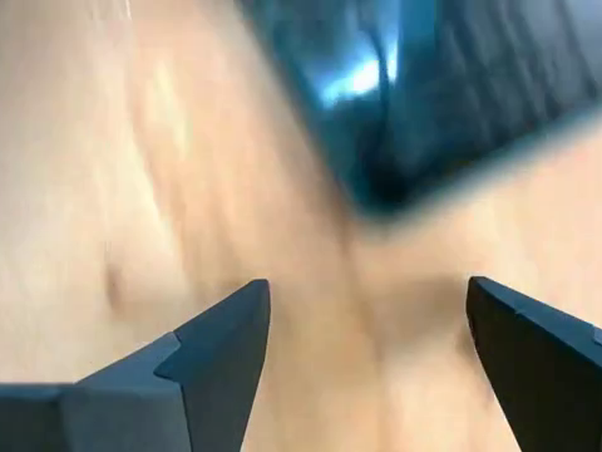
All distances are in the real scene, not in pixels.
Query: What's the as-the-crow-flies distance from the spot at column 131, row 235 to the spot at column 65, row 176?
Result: Estimated: 2.4 centimetres.
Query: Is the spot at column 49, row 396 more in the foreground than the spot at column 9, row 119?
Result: Yes.
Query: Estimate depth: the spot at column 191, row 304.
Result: Somewhere near 11.5 centimetres.
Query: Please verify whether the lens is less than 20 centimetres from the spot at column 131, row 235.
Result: Yes.
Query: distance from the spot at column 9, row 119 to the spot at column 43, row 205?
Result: About 2.5 centimetres, straight-line.
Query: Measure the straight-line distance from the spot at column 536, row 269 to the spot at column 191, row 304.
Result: Estimated: 9.5 centimetres.
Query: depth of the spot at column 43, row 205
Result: The spot at column 43, row 205 sits about 11.7 centimetres away.
